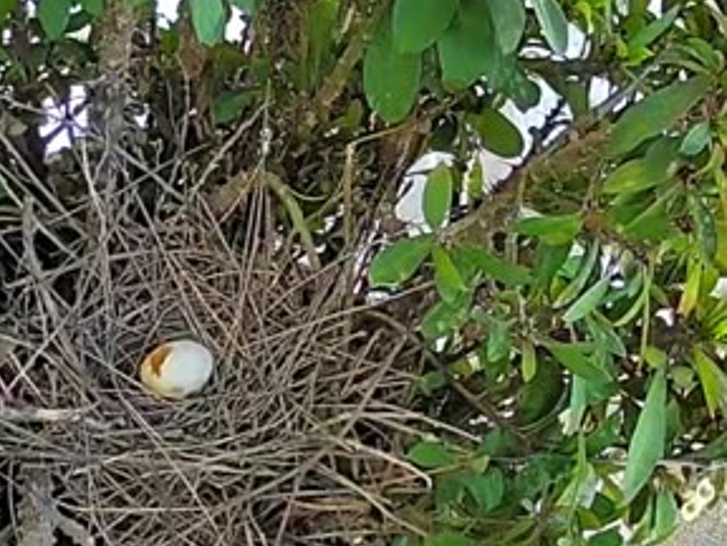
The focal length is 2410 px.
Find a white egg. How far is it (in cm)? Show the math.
Pixel: (177, 370)
Edges: (142, 380), (213, 357)
Apparent size = √((213 - 142)² + (380 - 357)²) = 75 px
Real size ≈ 3.1 cm
Depth = focal length · real size / apparent size = 2410 · 3.1 / 75 = 99.6 cm
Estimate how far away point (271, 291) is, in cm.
100.6
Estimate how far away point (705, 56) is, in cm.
82.3
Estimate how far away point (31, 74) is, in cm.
101.2
